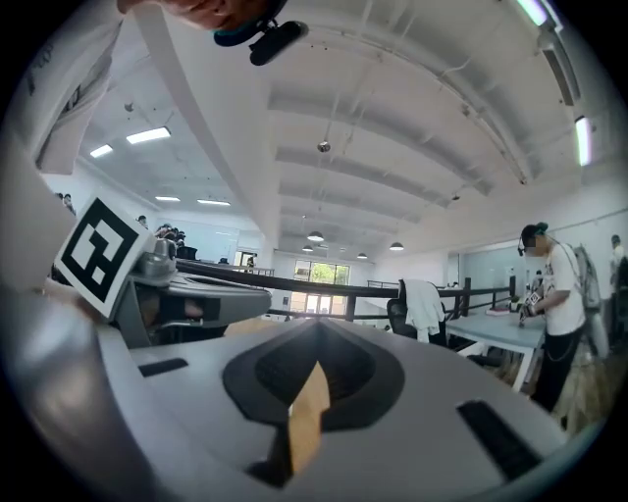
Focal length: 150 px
Q1. Measure how far pixel (452, 257) and pixel (298, 271) are from each other. In feet, please.
A1. 18.4ft

Q2. quick q: pixel (378, 249) under 41ft from the cam? True or false?
A2. true

Q3. I need to know which of pixel (192, 226) and pixel (452, 257) is farther from the camera.
A3. pixel (192, 226)

Q4. What's the distance to pixel (190, 175) from the camera position in feet?
A4. 11.6ft

Q5. camera to pixel (386, 192) distance pls
In feet, please.
A5. 13.0ft

Q6. What's the straight distance from pixel (378, 249) over to pixel (192, 226) in feet?
A6. 26.1ft

